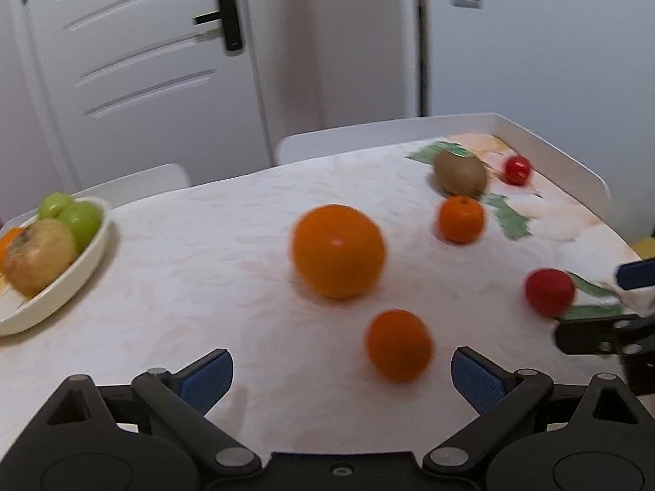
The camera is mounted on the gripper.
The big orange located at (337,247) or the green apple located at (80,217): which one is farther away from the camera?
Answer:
The green apple.
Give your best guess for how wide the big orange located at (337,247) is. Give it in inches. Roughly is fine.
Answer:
2 in.
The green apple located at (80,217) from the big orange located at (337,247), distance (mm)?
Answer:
252 mm.
